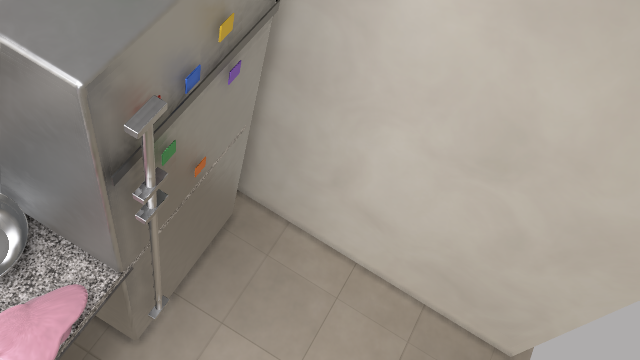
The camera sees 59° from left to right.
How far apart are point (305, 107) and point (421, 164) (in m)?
0.512

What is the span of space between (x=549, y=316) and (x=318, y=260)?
1.141m

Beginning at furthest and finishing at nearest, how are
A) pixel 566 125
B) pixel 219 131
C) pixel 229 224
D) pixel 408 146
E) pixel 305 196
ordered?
pixel 229 224
pixel 305 196
pixel 408 146
pixel 219 131
pixel 566 125

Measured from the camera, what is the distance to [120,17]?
1.105 metres

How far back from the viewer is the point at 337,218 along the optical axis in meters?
2.781

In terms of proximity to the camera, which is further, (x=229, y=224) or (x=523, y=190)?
(x=229, y=224)

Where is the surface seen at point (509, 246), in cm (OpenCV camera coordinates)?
(76.3, 26.8, 228.3)

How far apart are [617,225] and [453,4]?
95.6 centimetres

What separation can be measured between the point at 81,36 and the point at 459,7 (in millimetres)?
1024

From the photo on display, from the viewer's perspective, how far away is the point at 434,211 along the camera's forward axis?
7.730ft

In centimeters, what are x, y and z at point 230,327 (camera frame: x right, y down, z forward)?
(-42.8, 70.5, 270.7)

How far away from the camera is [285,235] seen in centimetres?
300.7

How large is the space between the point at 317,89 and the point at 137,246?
0.870 metres

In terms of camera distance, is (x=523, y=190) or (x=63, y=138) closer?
(x=63, y=138)

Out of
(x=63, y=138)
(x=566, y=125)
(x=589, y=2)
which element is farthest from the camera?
(x=566, y=125)

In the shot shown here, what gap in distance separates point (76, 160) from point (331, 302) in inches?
72.46

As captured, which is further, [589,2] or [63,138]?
[589,2]

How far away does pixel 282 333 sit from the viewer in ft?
9.016

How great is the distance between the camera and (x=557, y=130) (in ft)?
5.736

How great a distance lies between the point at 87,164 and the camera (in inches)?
49.65

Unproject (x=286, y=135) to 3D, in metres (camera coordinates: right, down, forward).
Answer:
(-0.146, -0.194, 2.476)

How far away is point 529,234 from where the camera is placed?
7.118ft

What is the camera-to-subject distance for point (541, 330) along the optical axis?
262.2 centimetres
